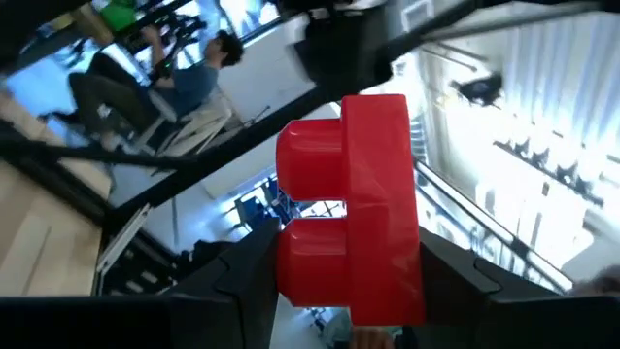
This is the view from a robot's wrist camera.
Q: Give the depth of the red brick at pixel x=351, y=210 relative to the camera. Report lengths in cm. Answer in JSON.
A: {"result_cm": 8.2}
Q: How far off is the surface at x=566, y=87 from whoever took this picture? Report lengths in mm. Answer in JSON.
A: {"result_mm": 1658}
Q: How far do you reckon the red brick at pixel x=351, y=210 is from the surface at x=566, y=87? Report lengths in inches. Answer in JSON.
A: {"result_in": 83.9}
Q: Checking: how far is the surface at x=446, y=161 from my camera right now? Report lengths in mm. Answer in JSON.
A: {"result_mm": 3773}
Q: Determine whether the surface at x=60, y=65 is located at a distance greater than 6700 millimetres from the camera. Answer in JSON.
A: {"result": false}
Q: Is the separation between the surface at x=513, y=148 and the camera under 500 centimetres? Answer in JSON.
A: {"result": true}
